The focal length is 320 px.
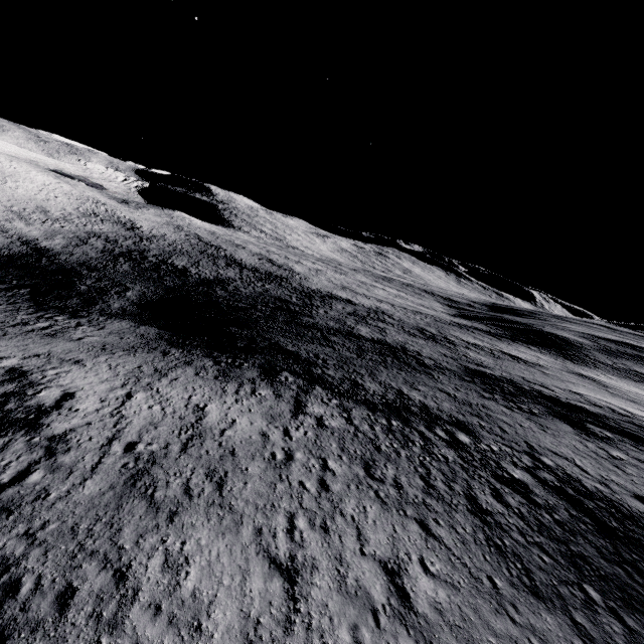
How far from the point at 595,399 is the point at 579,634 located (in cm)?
3105

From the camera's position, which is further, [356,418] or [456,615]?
[356,418]

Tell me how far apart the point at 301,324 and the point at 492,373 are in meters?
23.8

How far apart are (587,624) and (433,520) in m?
4.70

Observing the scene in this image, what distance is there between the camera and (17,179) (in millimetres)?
77688

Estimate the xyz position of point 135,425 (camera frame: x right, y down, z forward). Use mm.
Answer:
(-8682, 4797, 14977)

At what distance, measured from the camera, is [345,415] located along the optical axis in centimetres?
2011

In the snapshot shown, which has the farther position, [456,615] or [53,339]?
[53,339]

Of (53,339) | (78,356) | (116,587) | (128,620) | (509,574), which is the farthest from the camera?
(53,339)

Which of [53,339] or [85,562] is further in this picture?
[53,339]

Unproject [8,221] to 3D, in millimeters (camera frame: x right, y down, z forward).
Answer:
(-60414, -19298, 62062)

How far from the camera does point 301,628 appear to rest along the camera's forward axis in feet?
25.2

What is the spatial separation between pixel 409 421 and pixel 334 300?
4814cm

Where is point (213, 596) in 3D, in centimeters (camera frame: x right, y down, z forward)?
(-268, 680, 798)

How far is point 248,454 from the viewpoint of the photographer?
14.2m

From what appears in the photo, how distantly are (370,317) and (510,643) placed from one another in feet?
163

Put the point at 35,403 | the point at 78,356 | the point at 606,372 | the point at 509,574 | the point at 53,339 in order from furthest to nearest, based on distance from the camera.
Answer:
the point at 606,372
the point at 53,339
the point at 78,356
the point at 35,403
the point at 509,574

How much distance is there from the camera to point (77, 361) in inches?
878

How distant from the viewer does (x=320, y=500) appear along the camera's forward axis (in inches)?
480

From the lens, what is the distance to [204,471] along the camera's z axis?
12539 millimetres

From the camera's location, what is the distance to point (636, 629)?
372 inches

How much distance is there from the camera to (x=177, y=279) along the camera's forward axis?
59.6 meters

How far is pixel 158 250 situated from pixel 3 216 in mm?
27190
